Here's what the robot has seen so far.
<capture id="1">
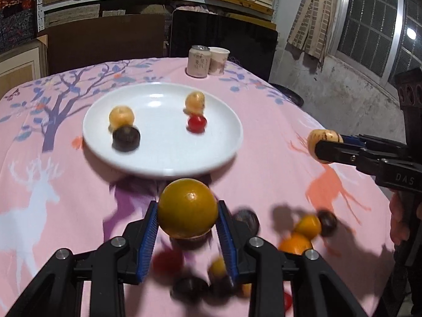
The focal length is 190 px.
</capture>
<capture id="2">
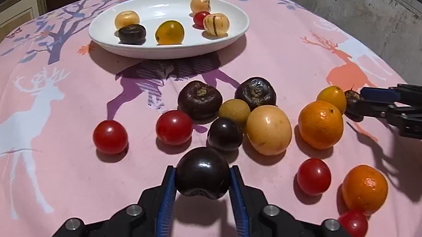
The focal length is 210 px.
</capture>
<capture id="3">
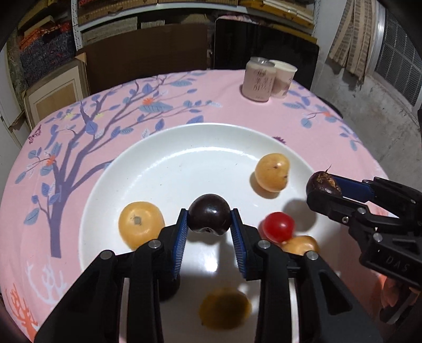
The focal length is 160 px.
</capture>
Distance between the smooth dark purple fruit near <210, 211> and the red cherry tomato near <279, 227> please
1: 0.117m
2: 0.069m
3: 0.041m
2
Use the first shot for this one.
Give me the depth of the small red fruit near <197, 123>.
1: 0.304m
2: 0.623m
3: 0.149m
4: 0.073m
1
